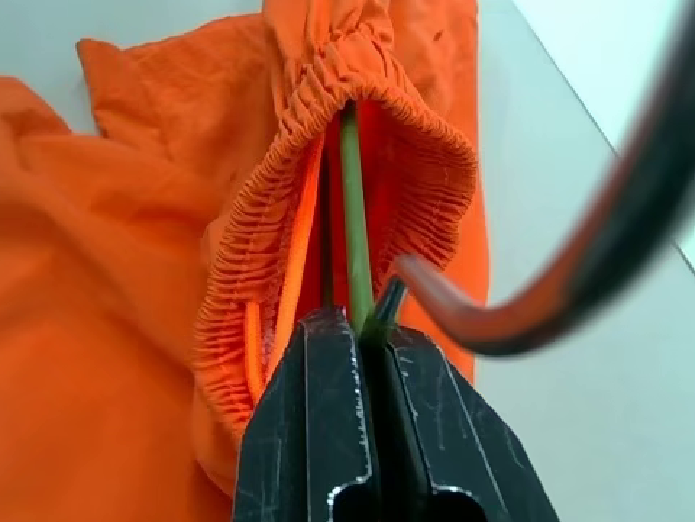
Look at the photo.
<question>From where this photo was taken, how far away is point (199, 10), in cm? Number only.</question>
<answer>32.9</answer>
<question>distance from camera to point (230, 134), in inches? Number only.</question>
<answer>10.7</answer>
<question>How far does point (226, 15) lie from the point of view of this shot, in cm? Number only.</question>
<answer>33.1</answer>
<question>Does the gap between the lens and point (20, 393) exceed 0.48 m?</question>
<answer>No</answer>
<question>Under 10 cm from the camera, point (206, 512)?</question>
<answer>No</answer>
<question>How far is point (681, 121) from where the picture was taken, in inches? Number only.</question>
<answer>2.8</answer>
